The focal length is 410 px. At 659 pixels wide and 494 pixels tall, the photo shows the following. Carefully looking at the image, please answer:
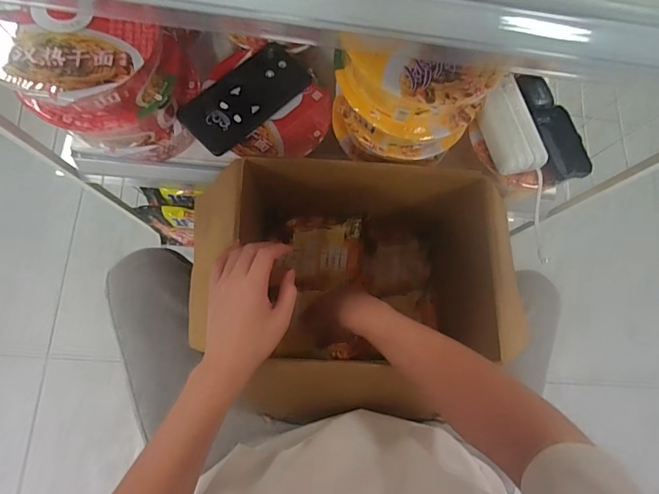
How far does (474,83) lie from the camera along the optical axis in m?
0.350

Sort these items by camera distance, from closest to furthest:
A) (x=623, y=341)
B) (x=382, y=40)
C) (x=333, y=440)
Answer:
(x=382, y=40)
(x=333, y=440)
(x=623, y=341)

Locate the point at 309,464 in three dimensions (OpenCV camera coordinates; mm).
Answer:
(-15, 188, 361)

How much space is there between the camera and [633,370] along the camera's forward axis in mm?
1153

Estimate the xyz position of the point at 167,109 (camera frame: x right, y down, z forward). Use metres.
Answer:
(-0.186, -0.162, 0.507)

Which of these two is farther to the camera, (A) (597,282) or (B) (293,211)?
(A) (597,282)

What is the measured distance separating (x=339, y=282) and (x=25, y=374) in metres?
0.841

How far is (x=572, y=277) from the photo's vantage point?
43.00 inches

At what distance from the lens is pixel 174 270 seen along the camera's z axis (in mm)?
558

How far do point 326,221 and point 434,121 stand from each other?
268 millimetres

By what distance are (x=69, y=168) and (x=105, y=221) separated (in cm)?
53.3

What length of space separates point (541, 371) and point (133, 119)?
0.592 m

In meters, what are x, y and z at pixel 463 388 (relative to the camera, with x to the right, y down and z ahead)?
(0.120, 0.125, 0.353)

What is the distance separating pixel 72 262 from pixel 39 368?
0.251 meters

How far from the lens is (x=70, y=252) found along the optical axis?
1084mm

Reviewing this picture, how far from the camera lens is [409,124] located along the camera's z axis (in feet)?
1.304

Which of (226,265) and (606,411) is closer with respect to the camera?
(226,265)

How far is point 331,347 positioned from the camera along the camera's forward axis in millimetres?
577

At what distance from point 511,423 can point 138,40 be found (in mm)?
481

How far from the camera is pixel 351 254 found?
24.89 inches

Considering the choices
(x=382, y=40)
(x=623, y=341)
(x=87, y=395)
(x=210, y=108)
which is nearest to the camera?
(x=382, y=40)

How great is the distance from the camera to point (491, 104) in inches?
20.29

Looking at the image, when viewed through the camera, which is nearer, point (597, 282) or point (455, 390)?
point (455, 390)
